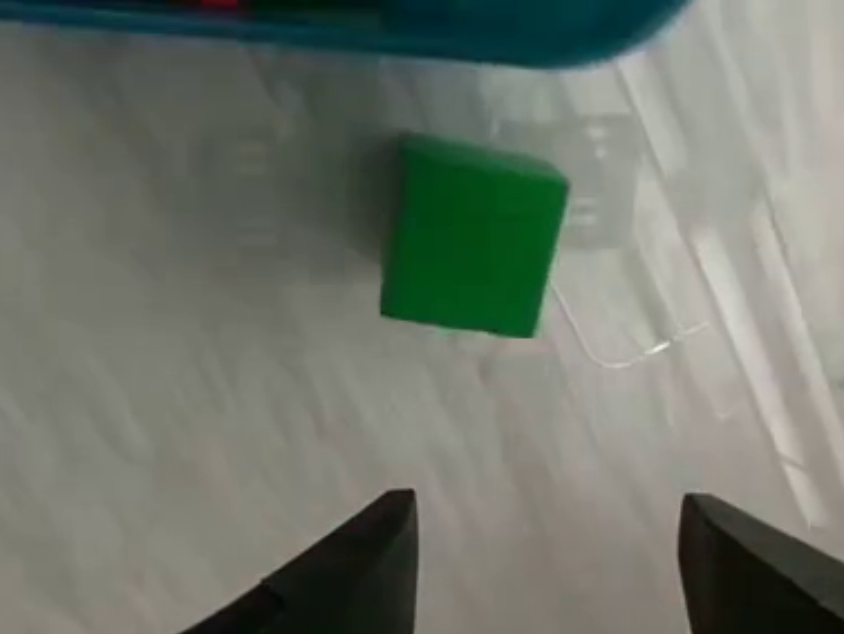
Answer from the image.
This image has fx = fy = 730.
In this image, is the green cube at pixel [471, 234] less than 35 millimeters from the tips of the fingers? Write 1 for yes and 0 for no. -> 0
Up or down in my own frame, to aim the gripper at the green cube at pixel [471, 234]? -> up
